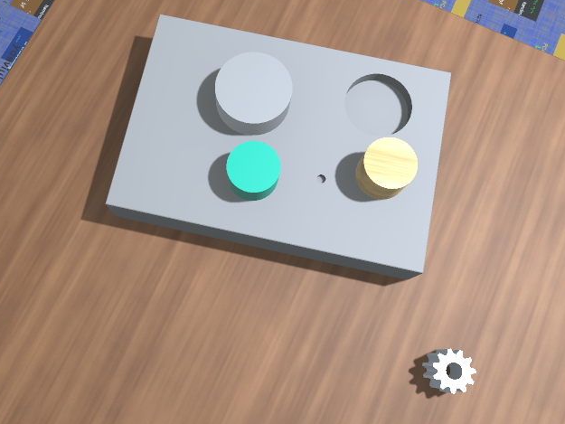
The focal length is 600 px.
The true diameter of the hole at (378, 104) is 1.8in.
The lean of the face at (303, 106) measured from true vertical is 90°.
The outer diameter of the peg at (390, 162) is 1.3in.
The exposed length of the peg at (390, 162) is 1.1in.
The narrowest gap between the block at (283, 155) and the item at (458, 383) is 2.0in.
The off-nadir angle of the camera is 14°.
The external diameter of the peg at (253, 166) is 1.4in.
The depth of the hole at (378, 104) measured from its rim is 0.4in.
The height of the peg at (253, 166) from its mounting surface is 0.8in.
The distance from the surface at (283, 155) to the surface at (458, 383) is 7.3in.
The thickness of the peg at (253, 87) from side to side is 2.0in.
